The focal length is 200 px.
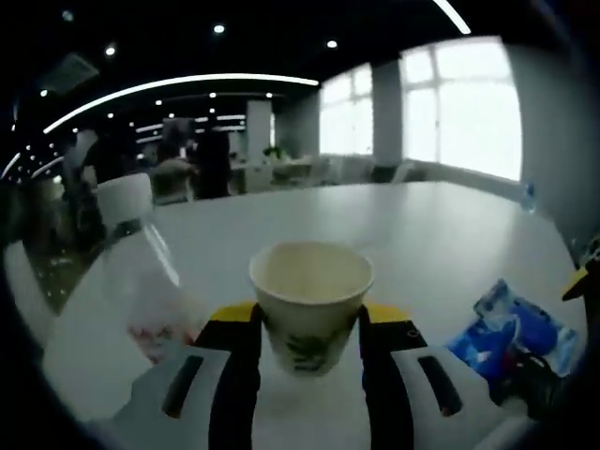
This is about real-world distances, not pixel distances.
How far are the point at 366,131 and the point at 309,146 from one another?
1.93 metres

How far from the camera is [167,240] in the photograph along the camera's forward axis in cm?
39.3

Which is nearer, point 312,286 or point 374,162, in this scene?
point 312,286

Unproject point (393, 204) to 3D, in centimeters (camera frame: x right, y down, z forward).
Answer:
(32.2, -5.6, 70.5)

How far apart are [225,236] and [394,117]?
2.98 m

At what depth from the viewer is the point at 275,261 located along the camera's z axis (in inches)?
5.04

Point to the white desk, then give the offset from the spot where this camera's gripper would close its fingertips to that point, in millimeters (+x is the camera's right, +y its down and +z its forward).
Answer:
(412, 235), offset (253, -12, 305)

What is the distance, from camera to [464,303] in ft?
0.65

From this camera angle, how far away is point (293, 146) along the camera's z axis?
5419 mm

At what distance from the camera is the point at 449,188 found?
1.20 meters

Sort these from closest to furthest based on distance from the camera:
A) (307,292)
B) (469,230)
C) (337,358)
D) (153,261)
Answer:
(153,261) < (337,358) < (307,292) < (469,230)

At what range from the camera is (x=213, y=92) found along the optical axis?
375.2cm

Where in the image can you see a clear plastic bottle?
(141, 272)

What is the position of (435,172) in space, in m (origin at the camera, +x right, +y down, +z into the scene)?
(1.633, -0.610, 2.128)

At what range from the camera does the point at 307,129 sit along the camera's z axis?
4.78 m

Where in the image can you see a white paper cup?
(310, 302)

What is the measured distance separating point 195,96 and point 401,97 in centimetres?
447.0

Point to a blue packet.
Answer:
[511, 333]

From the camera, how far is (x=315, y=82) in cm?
357.7
